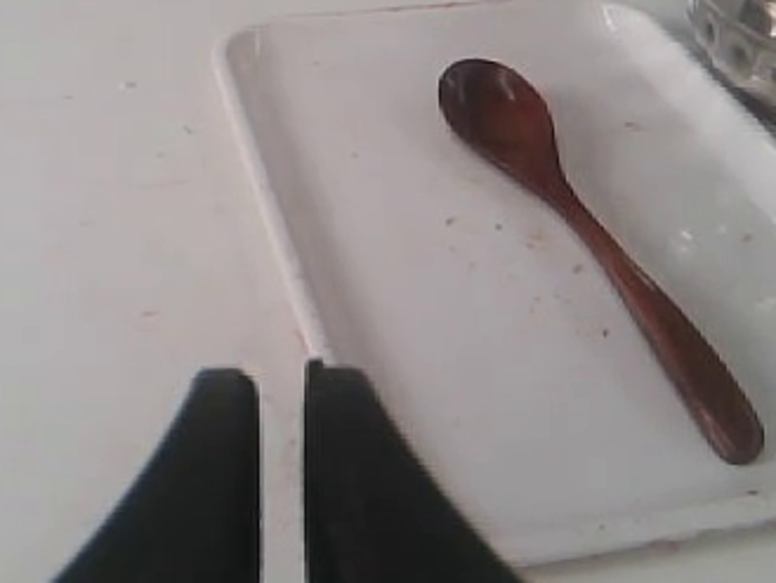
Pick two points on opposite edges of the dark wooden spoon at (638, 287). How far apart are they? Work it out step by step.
Physical span ~ 18.9 cm
Endpoints: (456, 64), (764, 440)
Span in the image = sqrt((764 - 456)**2 + (440 - 64)**2) = 486 px
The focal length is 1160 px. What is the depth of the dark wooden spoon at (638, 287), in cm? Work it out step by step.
Distance from the camera = focal length * physical span / span in the image = 1160 * 18.9 / 486 = 45.1 cm
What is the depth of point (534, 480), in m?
0.353
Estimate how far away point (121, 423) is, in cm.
36.0
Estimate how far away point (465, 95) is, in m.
0.477
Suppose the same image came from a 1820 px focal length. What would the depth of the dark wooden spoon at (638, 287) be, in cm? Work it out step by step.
Distance from the camera = focal length * physical span / span in the image = 1820 * 18.9 / 486 = 70.8 cm
